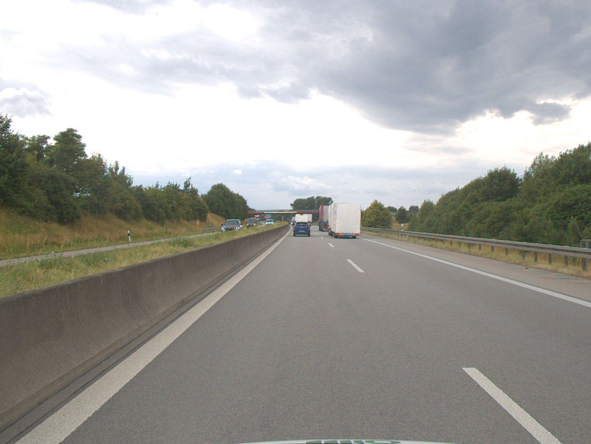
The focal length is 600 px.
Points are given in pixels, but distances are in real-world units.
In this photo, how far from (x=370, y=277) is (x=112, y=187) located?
6351 cm

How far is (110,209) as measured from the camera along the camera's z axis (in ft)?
239

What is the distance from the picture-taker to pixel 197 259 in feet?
43.9

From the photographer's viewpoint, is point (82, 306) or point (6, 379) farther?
point (82, 306)

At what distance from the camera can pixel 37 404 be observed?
4.90 metres

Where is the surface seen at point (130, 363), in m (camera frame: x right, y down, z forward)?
(-1.75, 1.42, 6.40)

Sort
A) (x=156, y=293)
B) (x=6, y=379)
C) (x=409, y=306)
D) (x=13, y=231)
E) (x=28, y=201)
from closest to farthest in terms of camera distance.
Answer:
1. (x=6, y=379)
2. (x=156, y=293)
3. (x=409, y=306)
4. (x=13, y=231)
5. (x=28, y=201)

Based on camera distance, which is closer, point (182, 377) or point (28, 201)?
point (182, 377)

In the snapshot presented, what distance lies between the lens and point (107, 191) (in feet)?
217

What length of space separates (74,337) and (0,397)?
1641mm

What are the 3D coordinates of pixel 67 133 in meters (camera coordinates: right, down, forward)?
(-21.17, -7.86, 56.24)

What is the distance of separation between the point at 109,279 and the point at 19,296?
2.27 meters

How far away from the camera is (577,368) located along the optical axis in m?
6.16

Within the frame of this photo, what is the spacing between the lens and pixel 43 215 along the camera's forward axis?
50.3 metres

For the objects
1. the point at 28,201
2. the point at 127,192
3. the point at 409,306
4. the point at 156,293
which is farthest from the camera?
the point at 127,192

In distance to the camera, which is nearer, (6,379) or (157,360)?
(6,379)

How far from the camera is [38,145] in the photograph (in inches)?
2408

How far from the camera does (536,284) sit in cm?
1432

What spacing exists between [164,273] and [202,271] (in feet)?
11.7

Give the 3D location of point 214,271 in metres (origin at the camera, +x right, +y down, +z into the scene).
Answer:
(-1.99, 1.17, 14.89)

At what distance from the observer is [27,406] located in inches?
188

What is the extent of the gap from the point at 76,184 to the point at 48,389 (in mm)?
54240

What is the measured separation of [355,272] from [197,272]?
5.89 m
